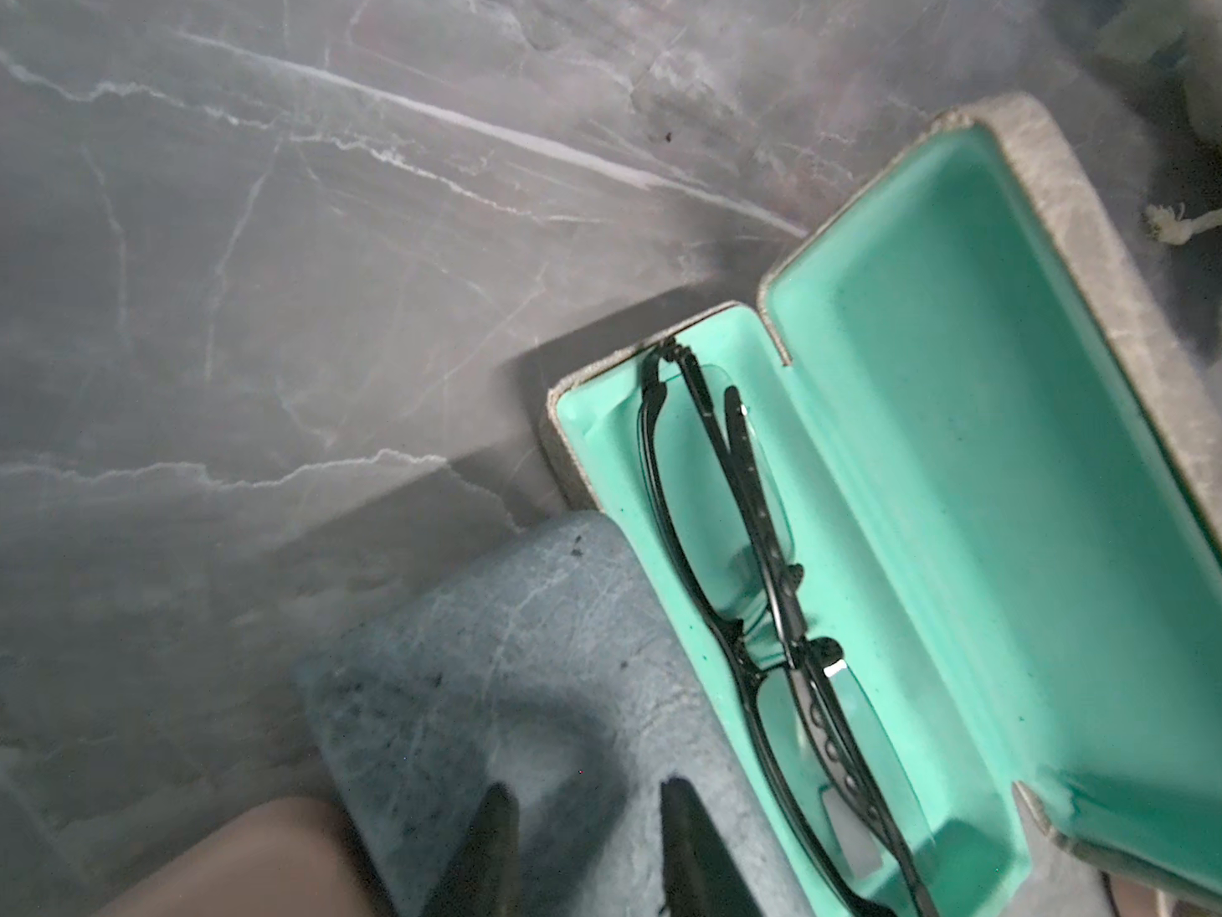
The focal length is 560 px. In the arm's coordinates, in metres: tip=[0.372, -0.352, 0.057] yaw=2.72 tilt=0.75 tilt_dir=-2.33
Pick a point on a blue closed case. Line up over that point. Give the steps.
Blue closed case: pixel (500, 681)
Going straight down, the gripper lands at: (599, 795)
Gap right in the picture ≈ -0.018 m
Gap up in the picture ≈ 0.019 m
Picture right, in the arm's axes = (cos(yaw), sin(yaw)) = (cos(2.72), sin(2.72)) = (-0.912, 0.409)
Picture up, in the arm's axes = (-sin(yaw), cos(yaw)) = (-0.409, -0.912)
Move = gap right * picture right + gap up * picture up = -0.018 * (-0.912, 0.409) + 0.019 * (-0.409, -0.912) = (0.009, -0.025) m
New position = tip + move = (0.372, -0.352) + (0.009, -0.025) = (0.381, -0.377) m
Length of the move = sqrt(0.009^2 + (-0.025)^2) = 0.027 m
Lined up to begin with (within 0.02 m)? 0.027 >= 0.02, so no
